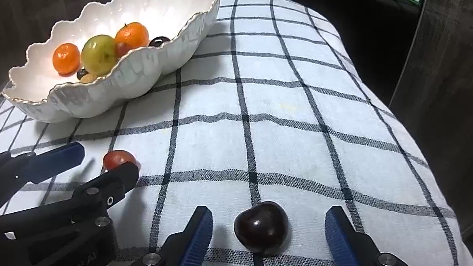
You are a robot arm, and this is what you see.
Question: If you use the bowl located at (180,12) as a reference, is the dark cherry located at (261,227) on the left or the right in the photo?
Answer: Right.

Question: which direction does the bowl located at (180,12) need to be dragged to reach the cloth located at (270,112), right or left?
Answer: Right.

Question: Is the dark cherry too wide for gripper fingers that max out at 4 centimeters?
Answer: No.

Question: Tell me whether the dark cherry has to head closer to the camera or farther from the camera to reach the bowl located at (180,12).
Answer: Farther.

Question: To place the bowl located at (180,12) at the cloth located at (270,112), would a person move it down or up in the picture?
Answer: Down.

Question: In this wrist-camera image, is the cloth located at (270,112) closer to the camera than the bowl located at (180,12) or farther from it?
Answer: Closer.

